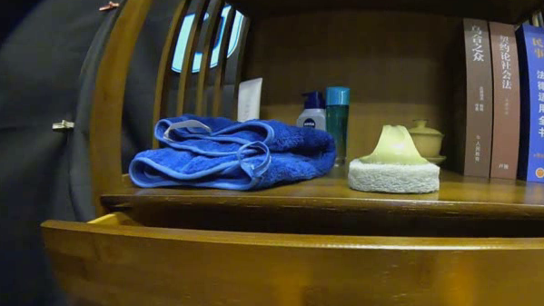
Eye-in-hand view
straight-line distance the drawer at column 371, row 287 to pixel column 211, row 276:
8.1 cm
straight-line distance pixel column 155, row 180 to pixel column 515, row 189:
35.0 cm
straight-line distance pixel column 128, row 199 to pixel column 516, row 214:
31.7 cm
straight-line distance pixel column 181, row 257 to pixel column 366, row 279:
9.6 cm
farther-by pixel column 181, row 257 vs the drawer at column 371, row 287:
3.1 cm
